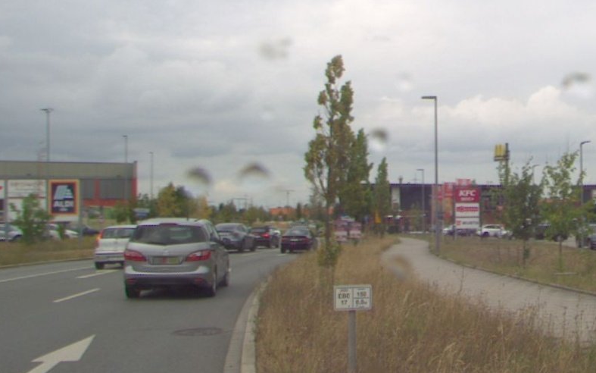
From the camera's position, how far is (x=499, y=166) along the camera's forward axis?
42.0 metres

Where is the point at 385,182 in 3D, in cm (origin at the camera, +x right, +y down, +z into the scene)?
(745, -37, 6333)

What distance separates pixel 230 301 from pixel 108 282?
19.9ft

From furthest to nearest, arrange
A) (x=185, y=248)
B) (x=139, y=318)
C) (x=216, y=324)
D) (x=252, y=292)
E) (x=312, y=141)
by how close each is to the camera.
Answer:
(x=312, y=141) → (x=252, y=292) → (x=185, y=248) → (x=139, y=318) → (x=216, y=324)

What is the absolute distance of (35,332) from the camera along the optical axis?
10.8 meters

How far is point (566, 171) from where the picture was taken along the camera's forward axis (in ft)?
91.7

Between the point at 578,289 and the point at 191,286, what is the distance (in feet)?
25.5

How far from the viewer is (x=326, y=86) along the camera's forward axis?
19.7m

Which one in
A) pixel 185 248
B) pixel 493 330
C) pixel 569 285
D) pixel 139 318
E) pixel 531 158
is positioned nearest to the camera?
pixel 493 330

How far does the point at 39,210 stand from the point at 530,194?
1161 inches

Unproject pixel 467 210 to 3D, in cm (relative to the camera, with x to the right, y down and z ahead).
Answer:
(1387, 188, 5966)

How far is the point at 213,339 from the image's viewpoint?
9.97m

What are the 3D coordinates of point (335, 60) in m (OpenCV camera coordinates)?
(1.02, -3.19, 19.83)

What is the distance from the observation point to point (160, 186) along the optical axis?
7541 centimetres

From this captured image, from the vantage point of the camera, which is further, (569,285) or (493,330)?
(569,285)

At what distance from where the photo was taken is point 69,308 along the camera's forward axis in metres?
13.9

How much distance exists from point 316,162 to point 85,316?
8.32 m

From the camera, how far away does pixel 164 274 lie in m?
15.2

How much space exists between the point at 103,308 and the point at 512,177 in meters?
25.3

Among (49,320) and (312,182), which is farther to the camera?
(312,182)

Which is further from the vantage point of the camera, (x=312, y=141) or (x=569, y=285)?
(x=312, y=141)

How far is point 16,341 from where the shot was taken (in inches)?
402

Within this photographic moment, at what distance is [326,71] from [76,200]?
39795 millimetres
